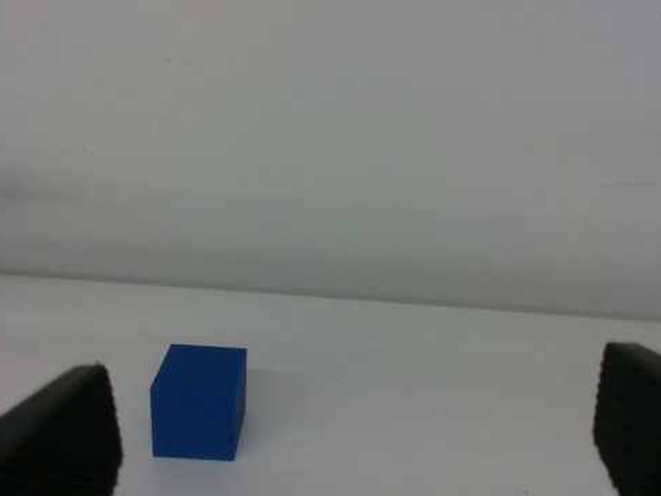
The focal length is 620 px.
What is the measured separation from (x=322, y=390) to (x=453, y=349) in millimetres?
137

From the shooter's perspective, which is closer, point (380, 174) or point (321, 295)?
point (380, 174)

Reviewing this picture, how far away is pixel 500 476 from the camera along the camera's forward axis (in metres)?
0.398

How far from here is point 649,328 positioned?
0.606m

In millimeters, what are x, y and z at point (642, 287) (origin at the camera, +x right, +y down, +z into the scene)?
(332, 42, 668)

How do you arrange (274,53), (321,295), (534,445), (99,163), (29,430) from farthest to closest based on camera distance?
1. (321,295)
2. (99,163)
3. (274,53)
4. (534,445)
5. (29,430)

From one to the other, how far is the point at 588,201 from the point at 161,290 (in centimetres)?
43.3

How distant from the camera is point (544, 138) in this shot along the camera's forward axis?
60.4 centimetres

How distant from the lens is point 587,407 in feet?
1.574

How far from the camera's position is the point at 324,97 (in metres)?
0.586

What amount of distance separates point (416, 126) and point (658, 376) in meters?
0.519

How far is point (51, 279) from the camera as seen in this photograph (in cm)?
60.0

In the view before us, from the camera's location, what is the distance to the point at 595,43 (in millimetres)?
571

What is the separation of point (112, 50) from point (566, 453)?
1.645 feet

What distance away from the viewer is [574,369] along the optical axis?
1.735 feet

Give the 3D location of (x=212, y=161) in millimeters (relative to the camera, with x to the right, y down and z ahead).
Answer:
(-116, -84, 610)

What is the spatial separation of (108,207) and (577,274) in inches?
19.35

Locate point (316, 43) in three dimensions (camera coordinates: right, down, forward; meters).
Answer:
(-0.013, -0.186, 0.567)

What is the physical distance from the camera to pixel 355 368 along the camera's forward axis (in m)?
0.496

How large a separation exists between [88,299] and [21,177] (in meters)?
0.151

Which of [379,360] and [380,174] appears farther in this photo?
[380,174]

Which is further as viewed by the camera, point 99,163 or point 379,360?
point 99,163

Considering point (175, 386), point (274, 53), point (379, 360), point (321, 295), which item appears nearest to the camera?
point (175, 386)
